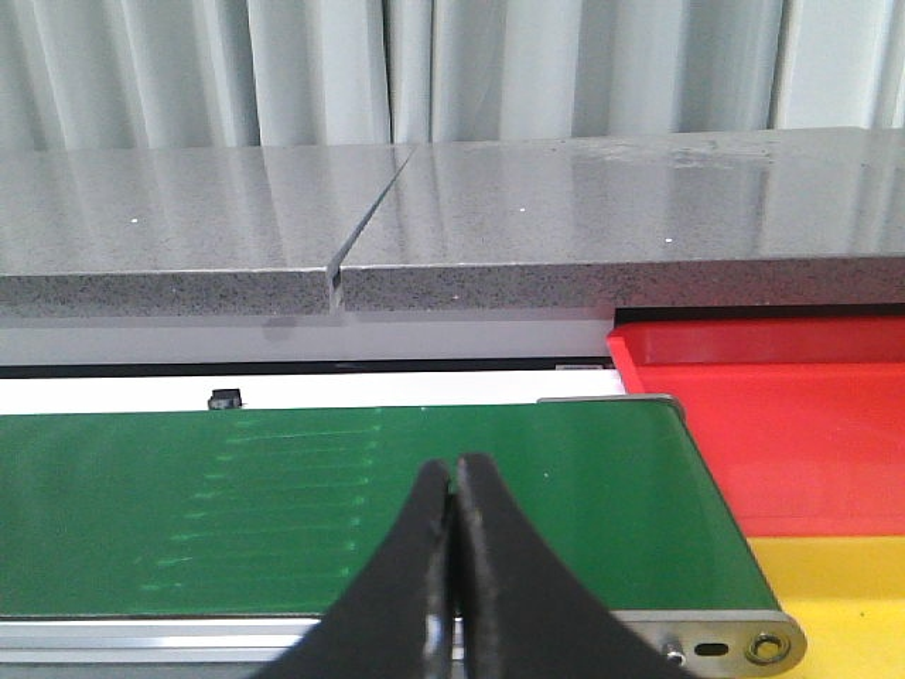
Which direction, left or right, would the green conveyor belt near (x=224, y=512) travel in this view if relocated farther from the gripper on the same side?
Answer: left
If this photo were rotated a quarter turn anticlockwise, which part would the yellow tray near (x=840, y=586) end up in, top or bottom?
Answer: top
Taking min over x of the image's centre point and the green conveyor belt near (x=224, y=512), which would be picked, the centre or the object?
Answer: the object
